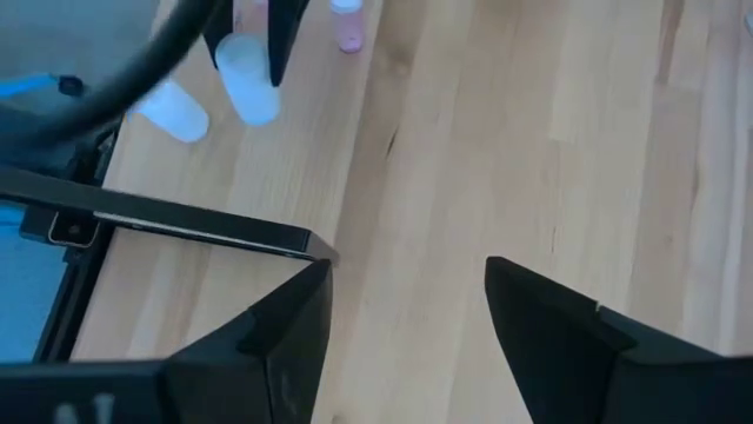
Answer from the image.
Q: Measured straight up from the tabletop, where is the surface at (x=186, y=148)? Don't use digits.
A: five centimetres
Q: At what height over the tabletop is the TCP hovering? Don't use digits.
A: twenty-four centimetres
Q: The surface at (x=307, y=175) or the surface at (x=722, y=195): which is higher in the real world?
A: the surface at (x=307, y=175)
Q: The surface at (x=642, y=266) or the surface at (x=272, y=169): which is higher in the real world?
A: the surface at (x=272, y=169)
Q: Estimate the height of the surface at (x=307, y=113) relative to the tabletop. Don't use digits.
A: five centimetres
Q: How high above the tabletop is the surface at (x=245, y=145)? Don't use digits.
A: five centimetres
